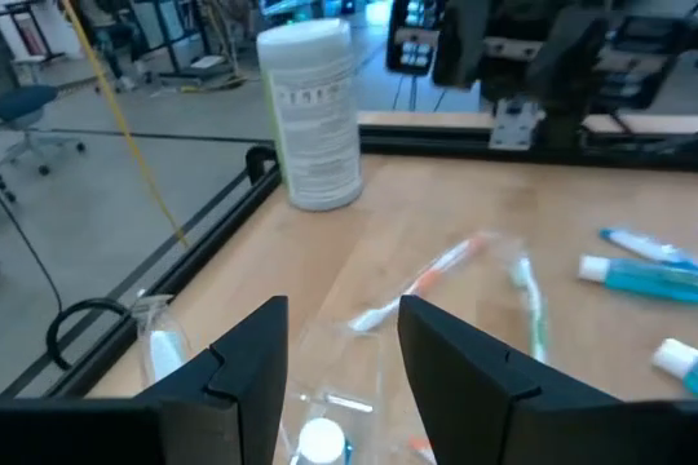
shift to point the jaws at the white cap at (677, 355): 25.9 centimetres to the right and 12.7 centimetres down
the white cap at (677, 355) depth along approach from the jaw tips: 15.6 centimetres
